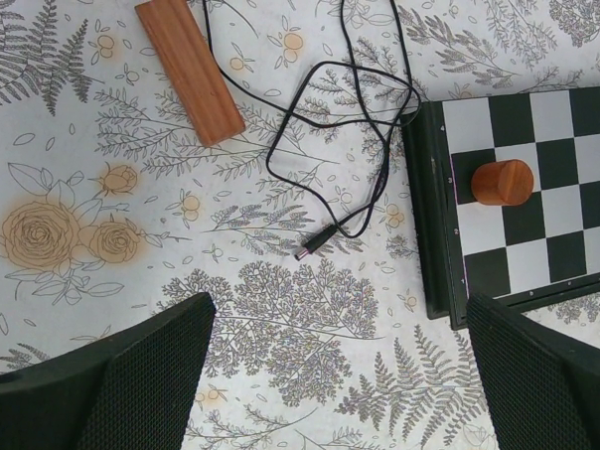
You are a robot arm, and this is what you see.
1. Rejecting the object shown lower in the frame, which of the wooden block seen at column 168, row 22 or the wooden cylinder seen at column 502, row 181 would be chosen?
the wooden block
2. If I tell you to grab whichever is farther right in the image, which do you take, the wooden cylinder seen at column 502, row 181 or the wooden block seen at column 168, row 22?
the wooden cylinder
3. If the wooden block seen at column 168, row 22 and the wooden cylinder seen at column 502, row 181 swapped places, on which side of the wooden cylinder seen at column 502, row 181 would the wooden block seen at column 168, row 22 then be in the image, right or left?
right
